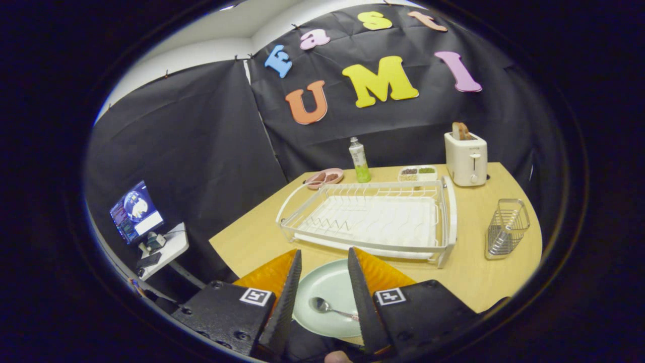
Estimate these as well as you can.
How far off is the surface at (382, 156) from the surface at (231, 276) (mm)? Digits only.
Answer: 1353
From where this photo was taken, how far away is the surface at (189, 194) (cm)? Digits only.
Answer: 65.5
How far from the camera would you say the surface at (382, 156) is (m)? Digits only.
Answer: 0.851
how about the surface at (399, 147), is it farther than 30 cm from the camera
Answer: yep
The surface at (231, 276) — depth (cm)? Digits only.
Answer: 81.2
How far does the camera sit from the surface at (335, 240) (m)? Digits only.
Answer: 0.308
